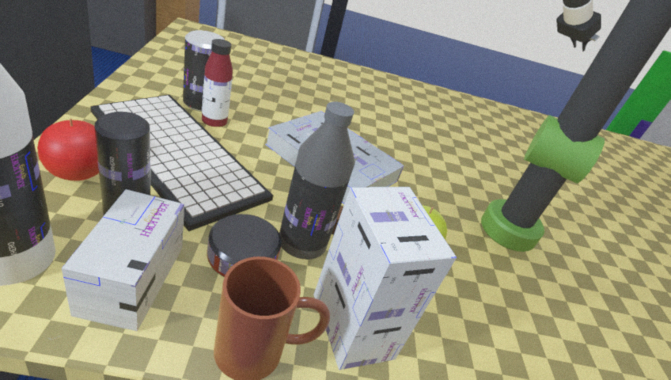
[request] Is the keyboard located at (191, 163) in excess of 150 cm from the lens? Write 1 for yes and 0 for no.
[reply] 0
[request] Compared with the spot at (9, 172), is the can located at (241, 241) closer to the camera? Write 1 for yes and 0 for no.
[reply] 0
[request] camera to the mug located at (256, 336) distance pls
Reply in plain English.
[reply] The camera is 36.9 cm from the mug located at (256, 336).
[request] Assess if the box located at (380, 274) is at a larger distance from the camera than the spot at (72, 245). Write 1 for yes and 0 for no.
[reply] 0
